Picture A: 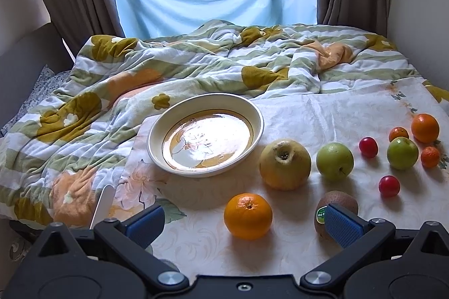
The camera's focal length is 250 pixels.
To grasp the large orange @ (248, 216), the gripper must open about 5.7 cm.
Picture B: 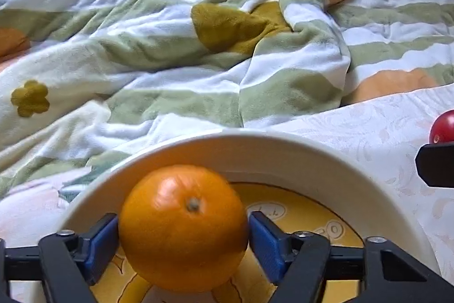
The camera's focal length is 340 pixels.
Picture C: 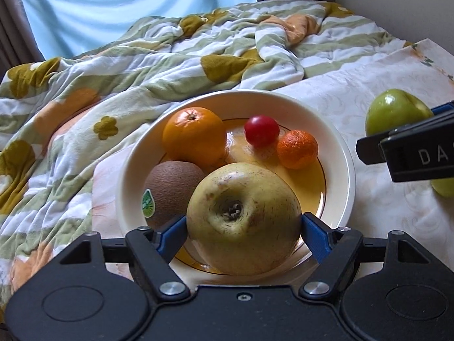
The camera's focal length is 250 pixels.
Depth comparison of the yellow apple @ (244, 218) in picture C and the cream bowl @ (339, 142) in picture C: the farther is the cream bowl.
